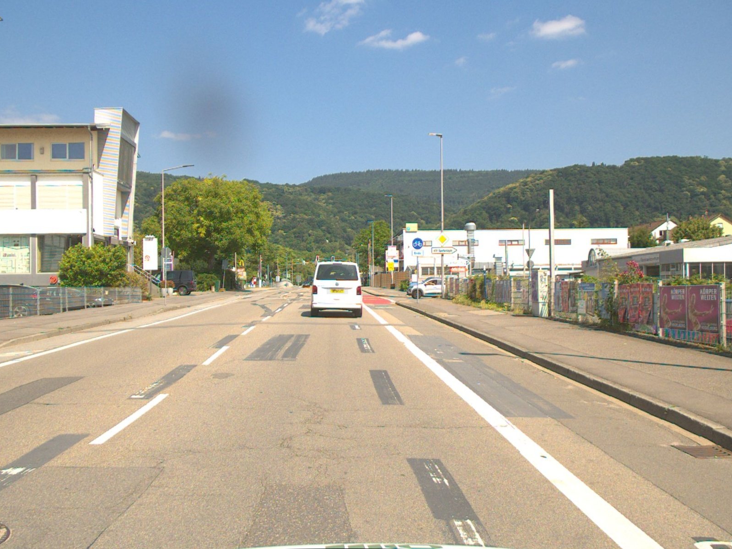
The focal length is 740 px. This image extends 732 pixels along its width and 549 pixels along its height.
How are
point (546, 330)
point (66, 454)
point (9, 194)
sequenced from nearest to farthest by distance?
point (66, 454)
point (546, 330)
point (9, 194)

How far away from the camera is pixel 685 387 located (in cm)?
964

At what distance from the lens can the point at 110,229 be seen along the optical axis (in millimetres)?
52270

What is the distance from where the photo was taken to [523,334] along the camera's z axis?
1793cm

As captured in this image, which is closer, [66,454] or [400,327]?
[66,454]

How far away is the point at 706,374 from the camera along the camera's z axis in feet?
34.7

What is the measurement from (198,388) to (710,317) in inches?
365

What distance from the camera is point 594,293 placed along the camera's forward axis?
1850cm

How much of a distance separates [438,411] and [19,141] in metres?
49.7

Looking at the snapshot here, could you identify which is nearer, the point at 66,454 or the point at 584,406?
the point at 66,454

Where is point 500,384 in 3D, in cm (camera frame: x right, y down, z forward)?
(196, 154, 1090)

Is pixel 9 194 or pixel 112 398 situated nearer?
pixel 112 398

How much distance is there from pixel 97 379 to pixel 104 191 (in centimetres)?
4430

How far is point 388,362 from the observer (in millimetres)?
13477

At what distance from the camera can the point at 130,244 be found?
59.0 meters

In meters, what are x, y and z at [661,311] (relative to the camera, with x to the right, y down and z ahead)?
(6.22, 0.75, 15.75)

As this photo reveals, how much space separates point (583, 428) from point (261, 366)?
630cm

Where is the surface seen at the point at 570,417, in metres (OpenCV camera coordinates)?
(2.34, 1.55, 8.52)

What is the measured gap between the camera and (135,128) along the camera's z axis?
57177 millimetres

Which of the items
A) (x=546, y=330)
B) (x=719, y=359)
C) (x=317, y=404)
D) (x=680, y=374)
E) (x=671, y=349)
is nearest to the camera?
(x=317, y=404)

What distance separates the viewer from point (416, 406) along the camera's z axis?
896 cm

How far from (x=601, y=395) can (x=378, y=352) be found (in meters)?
5.70

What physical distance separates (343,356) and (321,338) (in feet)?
12.0
